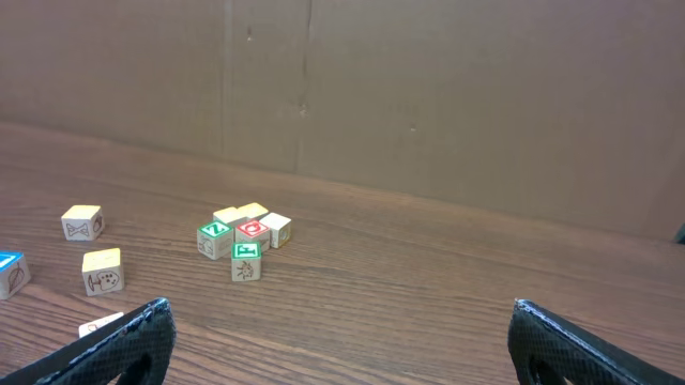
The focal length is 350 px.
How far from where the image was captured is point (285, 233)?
447 mm

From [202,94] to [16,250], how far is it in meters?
0.38

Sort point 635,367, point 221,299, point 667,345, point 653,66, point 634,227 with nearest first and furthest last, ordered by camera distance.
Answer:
point 635,367 < point 221,299 < point 667,345 < point 653,66 < point 634,227

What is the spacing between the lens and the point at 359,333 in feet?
1.10

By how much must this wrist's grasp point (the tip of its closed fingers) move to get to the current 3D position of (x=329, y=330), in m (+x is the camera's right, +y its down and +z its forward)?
(-0.010, 0.099, 0.236)

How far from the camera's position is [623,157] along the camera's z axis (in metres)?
0.57

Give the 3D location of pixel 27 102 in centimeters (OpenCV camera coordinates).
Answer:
(-64.8, -18.5, 71.4)

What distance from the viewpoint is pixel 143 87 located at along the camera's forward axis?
657 mm

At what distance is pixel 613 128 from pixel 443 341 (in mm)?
479

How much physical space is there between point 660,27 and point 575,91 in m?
0.13

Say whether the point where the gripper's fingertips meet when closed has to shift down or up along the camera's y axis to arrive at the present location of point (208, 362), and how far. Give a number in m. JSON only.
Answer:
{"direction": "down", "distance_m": 0.106}

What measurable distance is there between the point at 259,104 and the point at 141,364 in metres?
0.60

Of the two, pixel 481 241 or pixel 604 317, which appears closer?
pixel 604 317

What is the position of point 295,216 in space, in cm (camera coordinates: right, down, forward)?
(-6.5, 3.9, 52.5)

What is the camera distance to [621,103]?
0.54m

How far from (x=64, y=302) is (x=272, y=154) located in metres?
0.41

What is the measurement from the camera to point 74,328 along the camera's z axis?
29.6 cm

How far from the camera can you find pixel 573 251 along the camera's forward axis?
53.7 cm

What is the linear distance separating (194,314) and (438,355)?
23.3 centimetres

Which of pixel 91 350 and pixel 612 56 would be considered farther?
pixel 612 56

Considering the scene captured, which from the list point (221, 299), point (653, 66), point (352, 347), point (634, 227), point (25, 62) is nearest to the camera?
point (352, 347)

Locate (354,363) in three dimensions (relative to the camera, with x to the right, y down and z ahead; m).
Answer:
(0.013, 0.151, 0.303)

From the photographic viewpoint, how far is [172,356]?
0.28 meters

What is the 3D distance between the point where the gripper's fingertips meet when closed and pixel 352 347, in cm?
24.8

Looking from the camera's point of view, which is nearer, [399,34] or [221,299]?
[221,299]

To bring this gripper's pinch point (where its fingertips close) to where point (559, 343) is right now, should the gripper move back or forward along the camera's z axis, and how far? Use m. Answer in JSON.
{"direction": "back", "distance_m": 0.021}

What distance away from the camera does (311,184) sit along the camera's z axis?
0.64 metres
